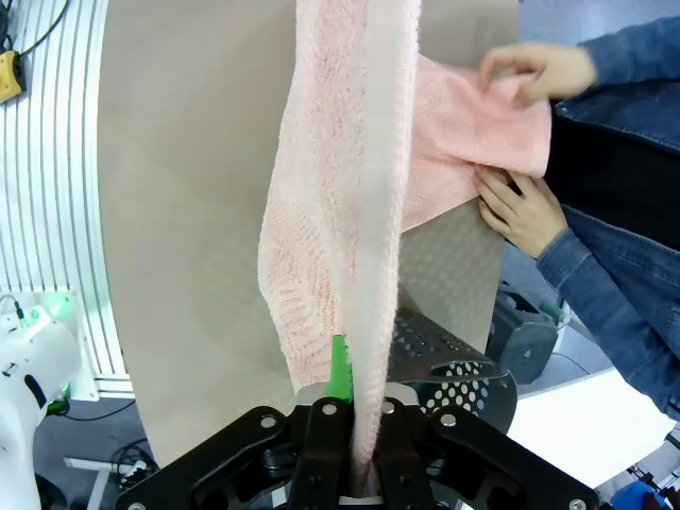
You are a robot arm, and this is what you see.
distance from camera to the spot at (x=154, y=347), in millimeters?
Around 510 mm.

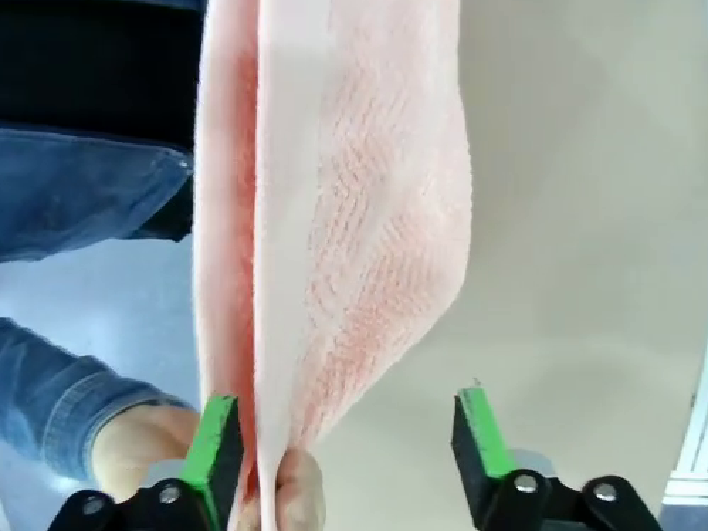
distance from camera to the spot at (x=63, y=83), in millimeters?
Around 395 mm.

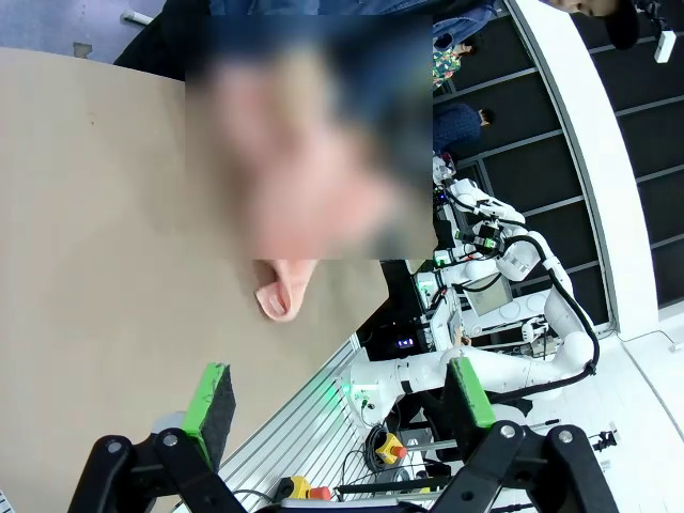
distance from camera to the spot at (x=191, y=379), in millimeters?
Around 470 mm.

